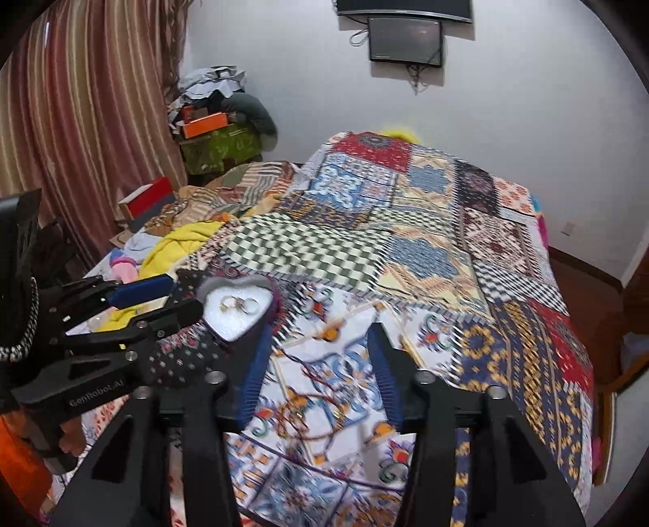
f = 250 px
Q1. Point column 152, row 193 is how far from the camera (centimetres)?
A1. approx. 99.1 centimetres

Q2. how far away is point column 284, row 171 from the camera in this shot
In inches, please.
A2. approx. 41.0 inches

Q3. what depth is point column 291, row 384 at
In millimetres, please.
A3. approx. 241 millimetres

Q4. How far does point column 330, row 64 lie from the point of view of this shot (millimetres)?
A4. approx. 1121 millimetres

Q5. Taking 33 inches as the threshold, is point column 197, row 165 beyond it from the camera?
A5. yes

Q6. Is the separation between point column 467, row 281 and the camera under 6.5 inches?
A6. no

